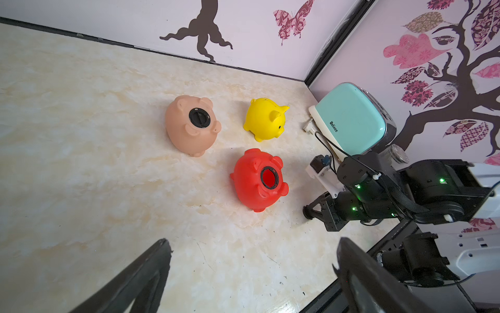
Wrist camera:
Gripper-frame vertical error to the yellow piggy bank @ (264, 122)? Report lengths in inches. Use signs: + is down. 2.5
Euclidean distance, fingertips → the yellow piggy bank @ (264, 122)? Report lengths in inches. 15.6
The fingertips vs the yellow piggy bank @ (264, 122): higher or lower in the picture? lower
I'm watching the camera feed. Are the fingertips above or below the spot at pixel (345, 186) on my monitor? below
